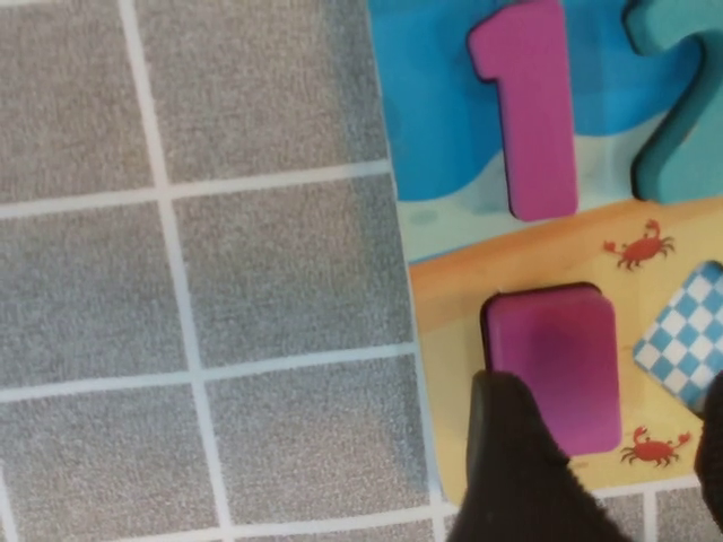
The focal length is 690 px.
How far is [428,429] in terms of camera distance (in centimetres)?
15.1

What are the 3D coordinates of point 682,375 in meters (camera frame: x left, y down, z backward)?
(-0.066, 0.020, -0.143)

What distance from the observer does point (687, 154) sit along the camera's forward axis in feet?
0.41

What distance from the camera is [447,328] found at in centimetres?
14.1

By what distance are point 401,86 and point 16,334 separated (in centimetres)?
9.6

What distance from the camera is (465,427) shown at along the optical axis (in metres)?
0.14

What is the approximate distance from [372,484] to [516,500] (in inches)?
3.48

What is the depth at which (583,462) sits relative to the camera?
0.483 ft

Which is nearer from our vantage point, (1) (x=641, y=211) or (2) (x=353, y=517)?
(1) (x=641, y=211)

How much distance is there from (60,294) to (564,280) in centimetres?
10.4

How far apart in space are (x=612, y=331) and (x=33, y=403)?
0.12 meters

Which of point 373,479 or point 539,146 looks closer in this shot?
point 539,146

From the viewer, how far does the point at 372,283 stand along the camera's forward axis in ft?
0.47

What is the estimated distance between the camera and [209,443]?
152mm

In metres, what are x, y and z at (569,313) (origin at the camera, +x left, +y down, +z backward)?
(-0.040, 0.007, -0.133)

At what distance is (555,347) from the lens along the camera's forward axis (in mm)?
134

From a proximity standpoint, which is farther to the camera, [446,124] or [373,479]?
[373,479]

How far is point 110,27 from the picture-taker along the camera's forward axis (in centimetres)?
13.4

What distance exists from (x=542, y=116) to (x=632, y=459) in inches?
2.97

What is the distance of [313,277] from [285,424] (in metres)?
0.03

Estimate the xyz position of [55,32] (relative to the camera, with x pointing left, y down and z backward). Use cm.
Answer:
(5.9, -4.8, -13.4)
